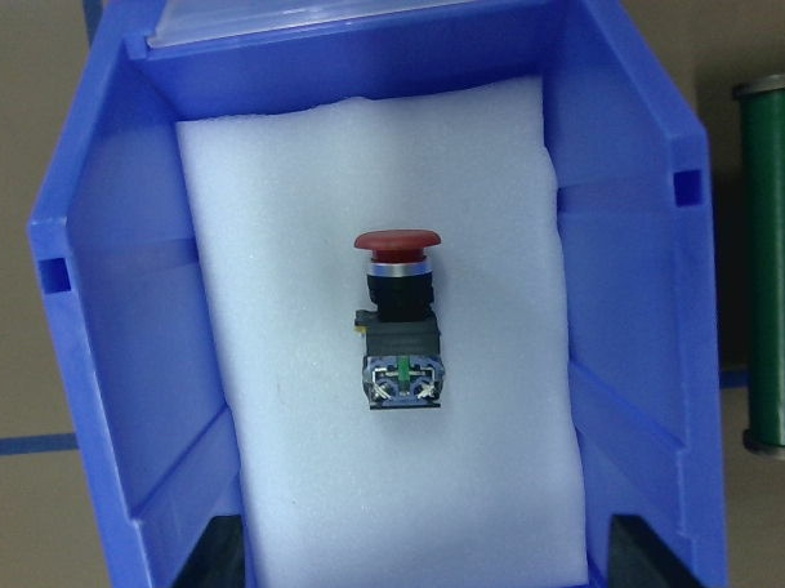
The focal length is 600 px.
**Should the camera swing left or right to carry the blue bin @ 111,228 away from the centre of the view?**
right

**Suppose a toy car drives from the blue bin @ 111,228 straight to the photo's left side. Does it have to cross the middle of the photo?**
no

